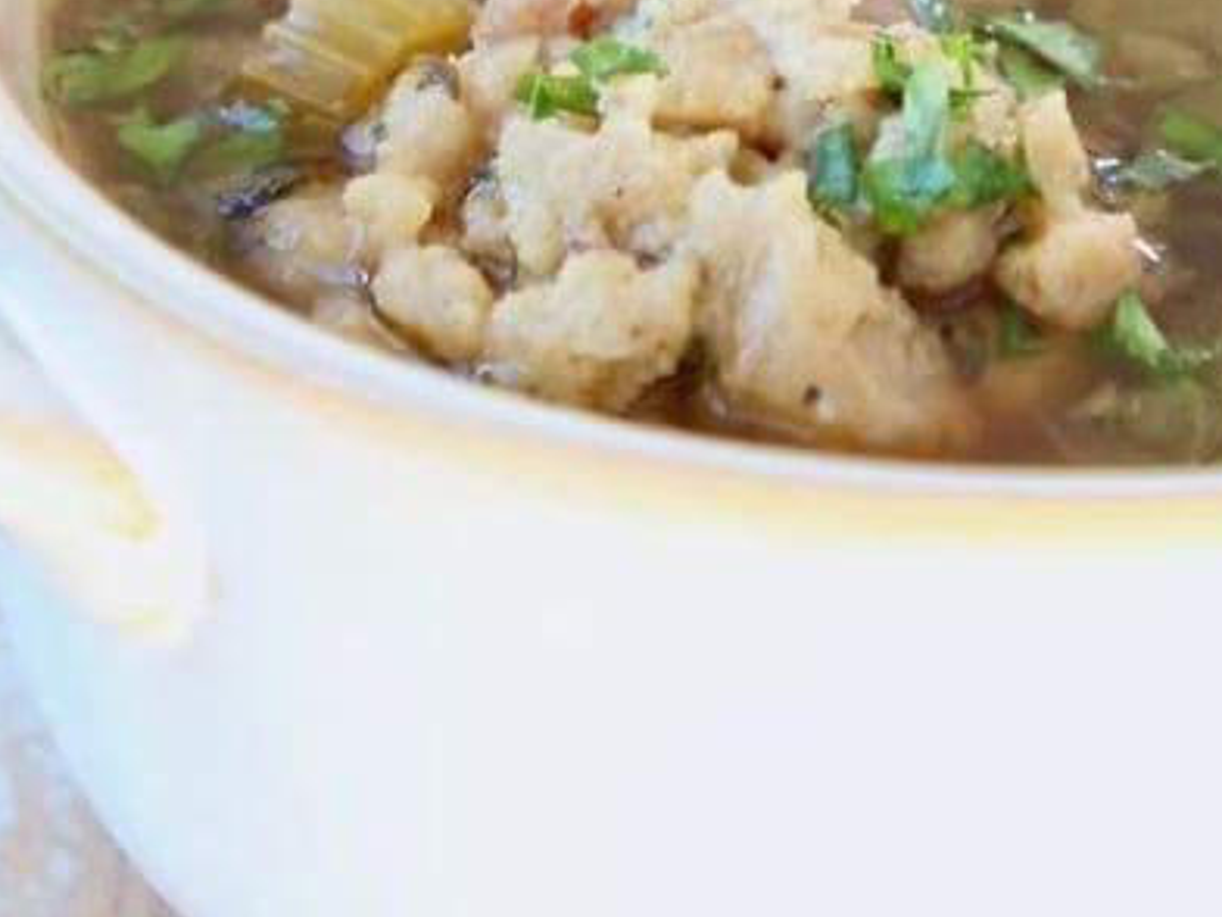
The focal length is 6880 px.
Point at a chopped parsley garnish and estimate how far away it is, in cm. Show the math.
Pixel: (914, 148)
Opposite edges: (818, 207), (971, 92)
Size in pixels = √((971 - 818)² + (207 - 92)²) = 191 px
Physical size ≈ 1.2 cm
Depth = focal length · physical size / size in pixels = 6880 · 1.2 / 191 = 43.2 cm
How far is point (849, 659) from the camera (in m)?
0.38
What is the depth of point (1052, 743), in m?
0.38
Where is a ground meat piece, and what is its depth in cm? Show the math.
Pixel: (815, 325)
Opposite edges: (696, 191), (930, 447)
Size in pixels = √((930 - 696)² + (447 - 191)²) = 347 px
Physical size ≈ 2.1 cm
Depth = focal length · physical size / size in pixels = 6880 · 2.1 / 347 = 41.6 cm
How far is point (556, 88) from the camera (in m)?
0.43
